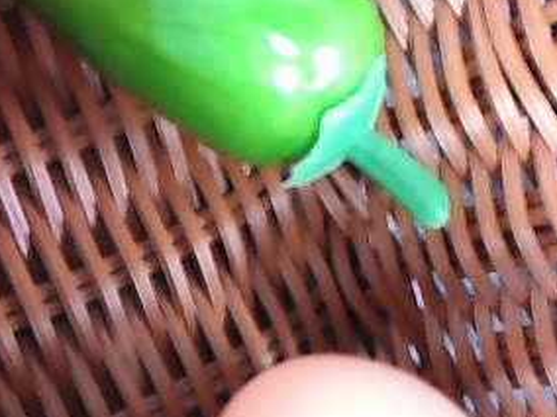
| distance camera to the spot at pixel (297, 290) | 15.2 centimeters. |
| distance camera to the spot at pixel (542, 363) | 13.4 centimeters. |
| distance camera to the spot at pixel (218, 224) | 14.8 centimeters. |
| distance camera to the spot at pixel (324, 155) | 12.1 centimeters. |
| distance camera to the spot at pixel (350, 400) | 11.1 centimeters. |
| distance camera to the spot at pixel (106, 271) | 14.3 centimeters. |
